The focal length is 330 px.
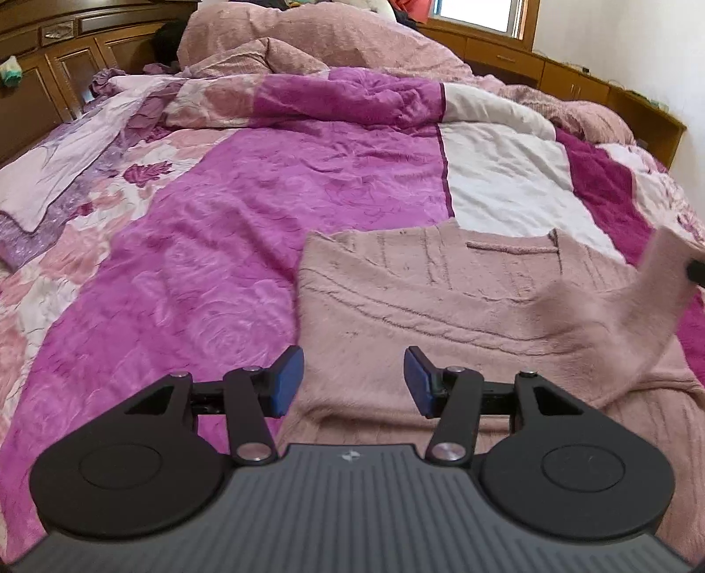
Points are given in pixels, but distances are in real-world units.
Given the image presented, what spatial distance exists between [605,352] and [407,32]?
1.162 metres

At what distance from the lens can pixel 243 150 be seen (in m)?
0.533

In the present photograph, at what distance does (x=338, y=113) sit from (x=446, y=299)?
0.468 metres

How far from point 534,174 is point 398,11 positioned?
6.475 ft

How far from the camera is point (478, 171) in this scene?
1.692 feet

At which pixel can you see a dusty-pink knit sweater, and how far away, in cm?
[440, 304], 28.4 cm

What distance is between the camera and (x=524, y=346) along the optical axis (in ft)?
0.840

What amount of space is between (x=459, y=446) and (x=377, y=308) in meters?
0.208

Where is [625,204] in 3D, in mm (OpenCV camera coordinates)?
(569, -152, 498)

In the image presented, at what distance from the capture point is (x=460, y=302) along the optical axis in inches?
11.35

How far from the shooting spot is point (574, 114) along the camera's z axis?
0.638 metres

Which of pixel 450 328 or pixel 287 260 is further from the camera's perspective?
pixel 287 260

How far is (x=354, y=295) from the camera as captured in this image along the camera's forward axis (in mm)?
273

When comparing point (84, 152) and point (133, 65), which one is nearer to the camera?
point (84, 152)

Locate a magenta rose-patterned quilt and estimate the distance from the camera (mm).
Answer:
[247, 229], 344 mm

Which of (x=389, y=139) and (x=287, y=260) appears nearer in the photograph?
(x=287, y=260)

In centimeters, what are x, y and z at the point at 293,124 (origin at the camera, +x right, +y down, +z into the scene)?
(-11.7, -30.5, 60.1)

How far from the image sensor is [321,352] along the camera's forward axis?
22.8 cm

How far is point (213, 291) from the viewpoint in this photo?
28.0 cm
